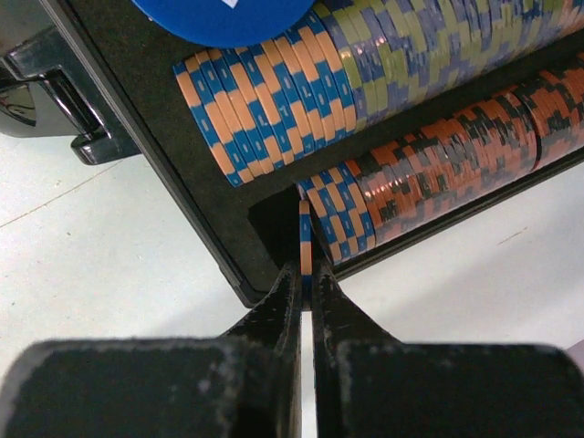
Operator: Find out if the spot at pixel (109,212) is farther than 33 cm from the camera
1: No 2: Yes
Robot: 1: No
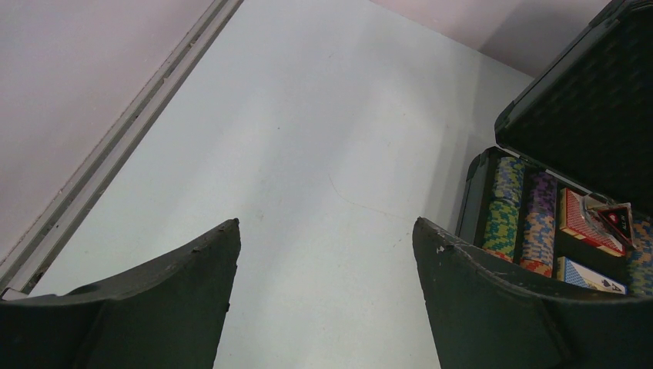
Operator: Find out if the spot at pixel (356,302) is farther than 50 cm from the camera
1: No 2: Yes
Robot: 1: No
